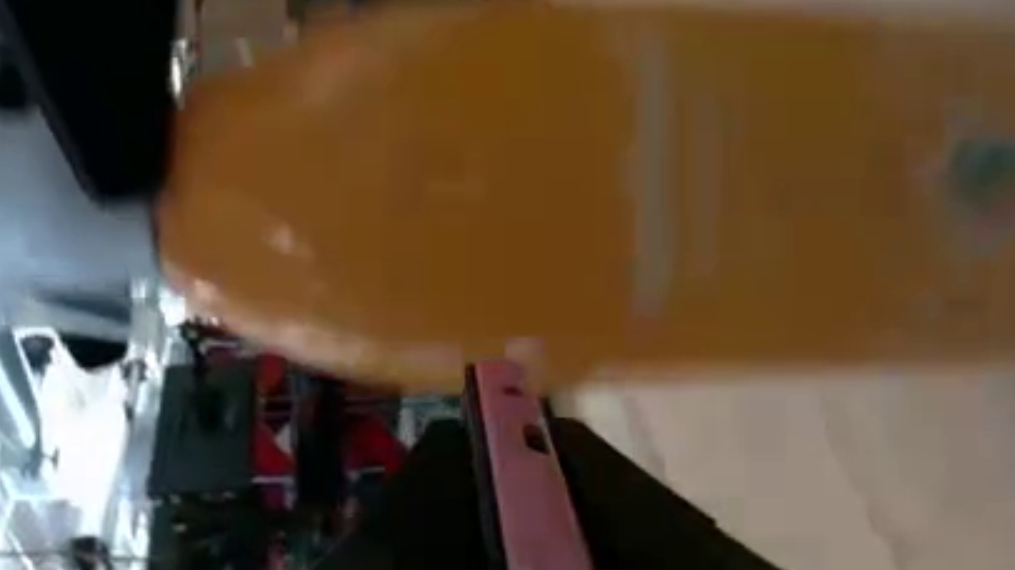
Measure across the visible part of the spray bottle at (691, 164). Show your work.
Real span ≈ 5.8 cm
Endpoints: (689, 0), (695, 368)
Span in pixels = √((695 - 689)² + (368 - 0)²) = 368 px
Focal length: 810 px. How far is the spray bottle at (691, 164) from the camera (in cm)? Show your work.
Distance from the camera = focal length · real span / span in pixels = 810 · 5.8 / 368 = 12.8 cm
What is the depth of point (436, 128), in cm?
11.9
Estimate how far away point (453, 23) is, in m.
0.120
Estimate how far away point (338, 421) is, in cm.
361.1
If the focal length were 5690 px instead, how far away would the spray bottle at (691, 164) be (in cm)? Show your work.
Distance from the camera = focal length · real span / span in pixels = 5690 · 5.8 / 368 = 89.7 cm
